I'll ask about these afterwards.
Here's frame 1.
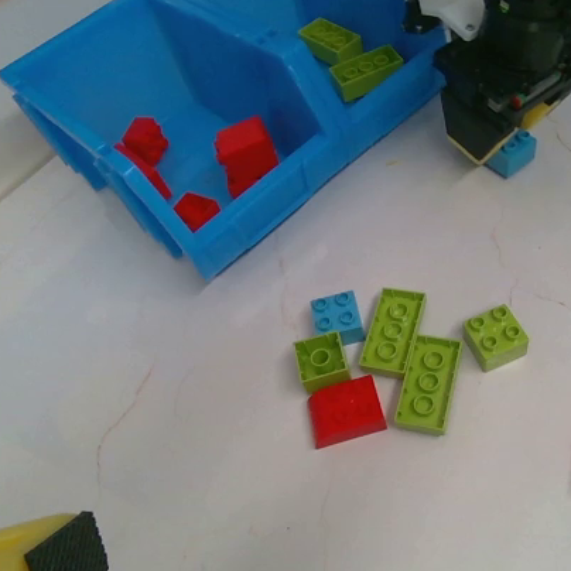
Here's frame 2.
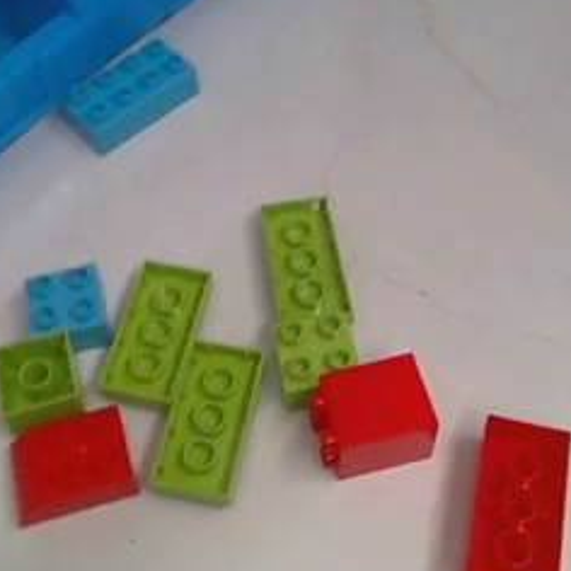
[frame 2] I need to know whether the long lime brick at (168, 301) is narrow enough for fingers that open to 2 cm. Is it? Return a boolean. False
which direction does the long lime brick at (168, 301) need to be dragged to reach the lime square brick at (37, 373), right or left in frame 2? Left
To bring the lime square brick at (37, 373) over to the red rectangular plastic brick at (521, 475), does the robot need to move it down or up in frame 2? Down
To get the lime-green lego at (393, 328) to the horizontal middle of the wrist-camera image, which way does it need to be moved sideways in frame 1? Left
